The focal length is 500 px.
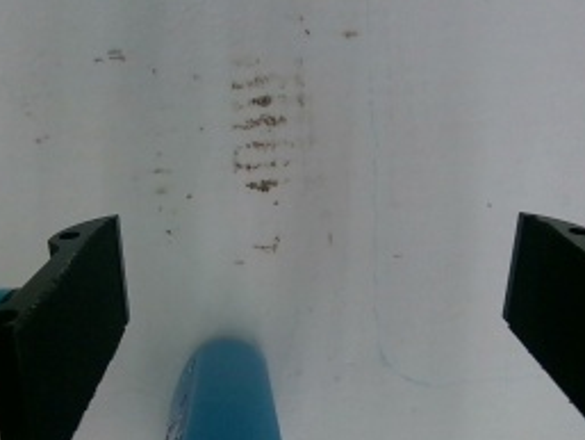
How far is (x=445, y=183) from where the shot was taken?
282 mm

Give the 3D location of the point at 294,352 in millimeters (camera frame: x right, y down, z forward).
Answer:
(1, 73, 277)

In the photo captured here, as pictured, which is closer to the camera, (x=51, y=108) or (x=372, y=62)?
(x=51, y=108)

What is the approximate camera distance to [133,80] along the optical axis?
0.26 metres

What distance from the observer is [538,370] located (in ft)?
0.97

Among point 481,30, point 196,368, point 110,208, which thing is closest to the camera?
point 196,368

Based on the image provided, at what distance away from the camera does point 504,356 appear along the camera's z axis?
29.3 centimetres

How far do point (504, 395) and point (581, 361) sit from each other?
23.7 centimetres

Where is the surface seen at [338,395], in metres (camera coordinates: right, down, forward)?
(0.025, 0.098, 0.281)

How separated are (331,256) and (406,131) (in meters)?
0.08

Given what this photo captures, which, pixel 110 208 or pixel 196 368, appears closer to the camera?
pixel 196 368

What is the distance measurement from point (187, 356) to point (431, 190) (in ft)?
0.54

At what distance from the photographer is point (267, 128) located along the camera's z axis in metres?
0.27

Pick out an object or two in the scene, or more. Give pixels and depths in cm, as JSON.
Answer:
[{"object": "bottle", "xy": [228, 418], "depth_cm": 18.2}]

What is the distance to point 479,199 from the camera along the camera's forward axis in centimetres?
28.5

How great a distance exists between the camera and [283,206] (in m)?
0.27

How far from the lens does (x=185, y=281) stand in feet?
0.87

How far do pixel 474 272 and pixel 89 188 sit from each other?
21.8 cm
